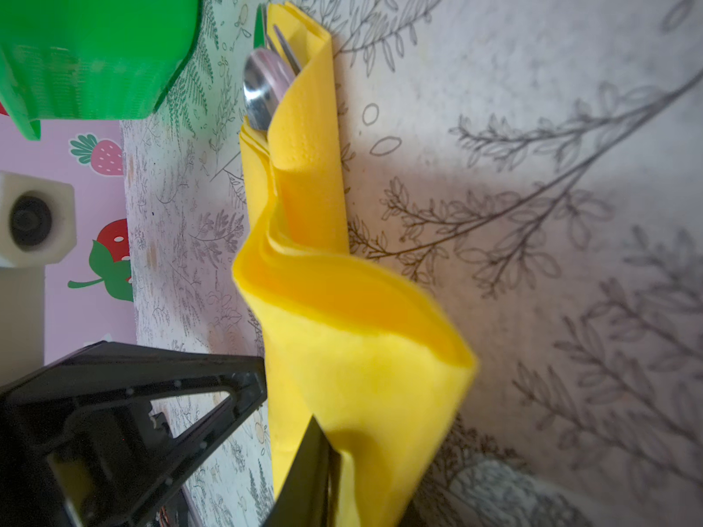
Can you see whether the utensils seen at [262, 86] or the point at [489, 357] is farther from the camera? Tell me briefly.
The utensils seen at [262, 86] is further away.

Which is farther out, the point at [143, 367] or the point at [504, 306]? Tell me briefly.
It's the point at [143, 367].

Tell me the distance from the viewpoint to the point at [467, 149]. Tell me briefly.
The point at [467, 149] sits about 6.7 cm away.

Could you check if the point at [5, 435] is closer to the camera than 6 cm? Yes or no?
no

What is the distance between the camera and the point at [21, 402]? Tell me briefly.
The depth is 9.5 cm.

